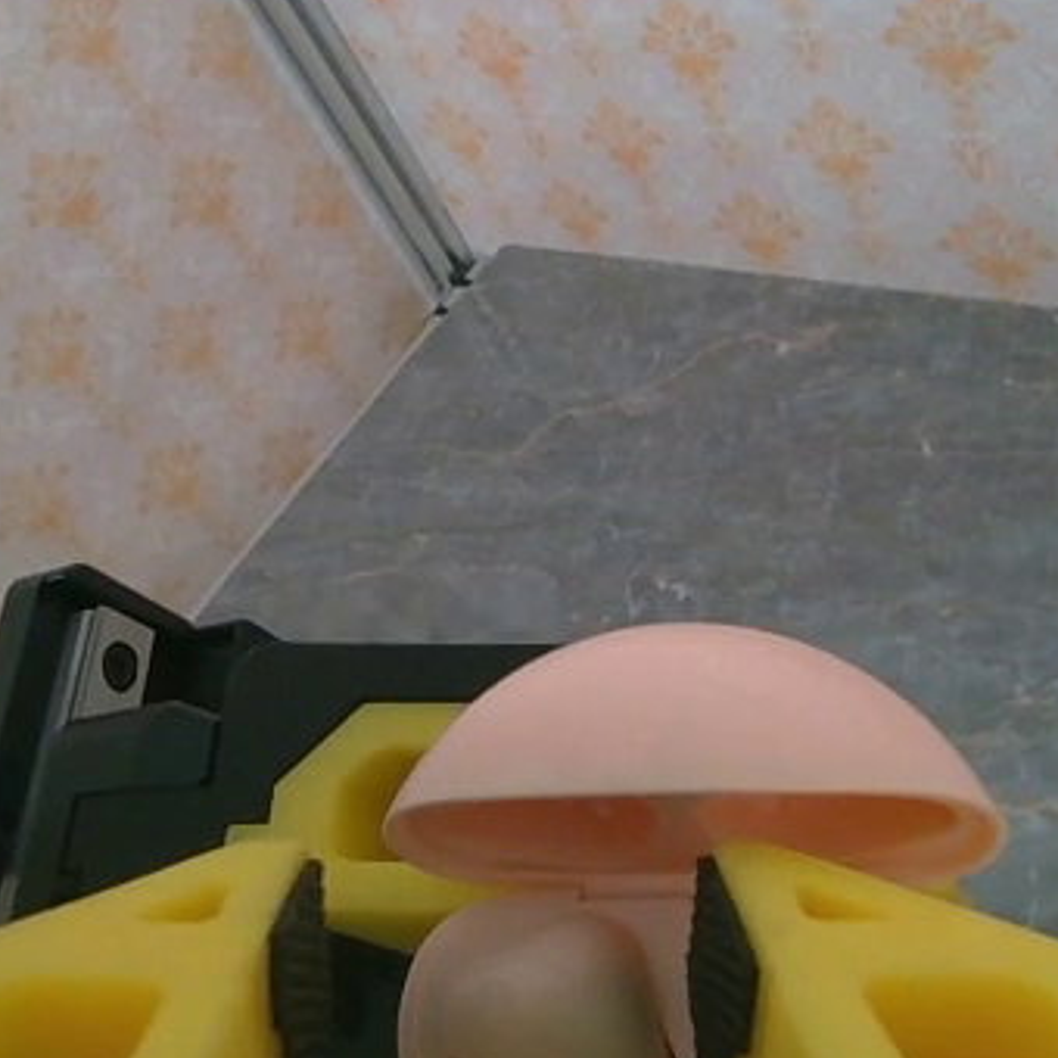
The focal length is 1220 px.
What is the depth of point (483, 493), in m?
0.712
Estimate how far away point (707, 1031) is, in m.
0.092
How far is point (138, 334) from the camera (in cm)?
77.6
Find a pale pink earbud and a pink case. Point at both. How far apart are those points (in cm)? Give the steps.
Pale pink earbud: at (555, 1019), depth ~ 9.5 cm
Pink case: at (639, 748), depth ~ 8.9 cm
Difference across the image ~ 2.4 cm
Depth difference = 9.5 - 8.9 = 0.6 cm
Straight-line distance = sqrt(difference across the image**2 + depth difference**2) = sqrt(2.4**2 + 0.6**2) = 2.5 cm
